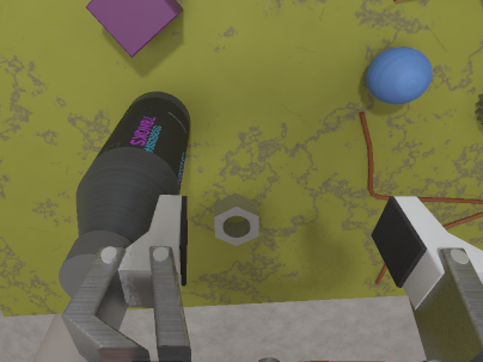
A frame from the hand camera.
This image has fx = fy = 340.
Compared with the jaws, the cube located at (134, 6) is off to the left.
Horizontally, the bottle located at (128, 181) is offset from the gripper to the left.
Distance from the claw tips to the ball located at (398, 75) is estimated at 148 mm.
Along the tool axis, the bottle located at (128, 181) sits beyond the tool tip by 31 mm.
To center on the spot at pixel (453, 232), the arm must translate right.
